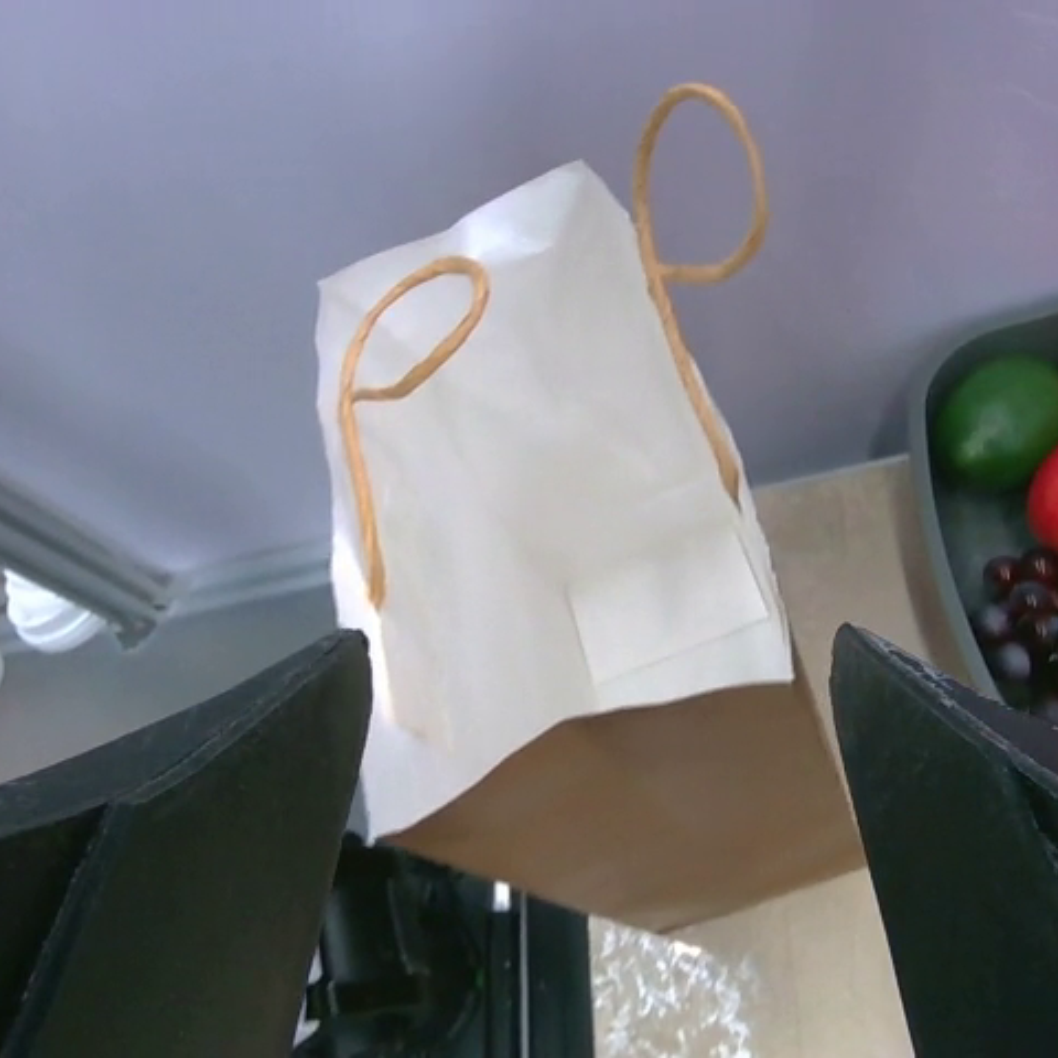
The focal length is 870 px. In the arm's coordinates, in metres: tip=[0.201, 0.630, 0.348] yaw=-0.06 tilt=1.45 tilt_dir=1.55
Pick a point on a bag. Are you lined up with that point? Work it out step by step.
Bag: pixel (545, 530)
Going straight down, the gripper lands at: (806, 929)
Offset right in the image ≈ -0.097 m
Offset up in the image ≈ 0.177 m
Image right, in the arm's axes = (cos(yaw), sin(yaw)) = (cos(-0.06), sin(-0.06)) = (0.998, -0.060)
Image up, in the arm's axes = (-sin(yaw), cos(yaw)) = (0.060, 0.998)
Move = offset right · image right + offset up · image up = -0.097 · (0.998, -0.060) + 0.177 · (0.060, 0.998) = (-0.086, 0.182) m
New position = tip + move = (0.201, 0.630) + (-0.086, 0.182) = (0.115, 0.812) m
Distance to move = √((-0.086)² + 0.182²) = 0.201 m
Lined up (within 0.02 m)? 0.201 ≥ 0.02, so no
